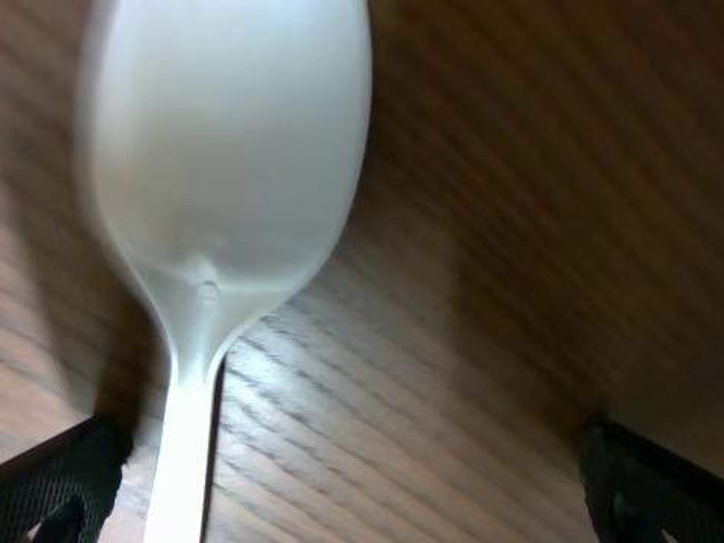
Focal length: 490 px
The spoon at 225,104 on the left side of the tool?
Yep.
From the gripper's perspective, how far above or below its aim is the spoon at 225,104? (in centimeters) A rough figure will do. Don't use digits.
Up: six centimetres.
